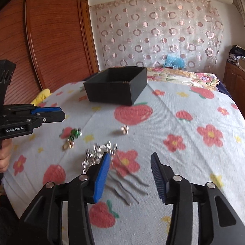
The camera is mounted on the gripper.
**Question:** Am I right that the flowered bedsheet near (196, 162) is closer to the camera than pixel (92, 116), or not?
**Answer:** yep

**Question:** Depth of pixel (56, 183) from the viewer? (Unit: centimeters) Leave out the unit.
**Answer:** 13.9

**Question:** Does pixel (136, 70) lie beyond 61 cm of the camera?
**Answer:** nope

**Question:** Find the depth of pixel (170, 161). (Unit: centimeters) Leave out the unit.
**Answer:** 14.4

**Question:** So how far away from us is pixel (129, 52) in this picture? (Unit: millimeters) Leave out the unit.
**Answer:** 1894

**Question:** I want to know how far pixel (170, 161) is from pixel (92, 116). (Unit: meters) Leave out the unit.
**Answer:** 0.184

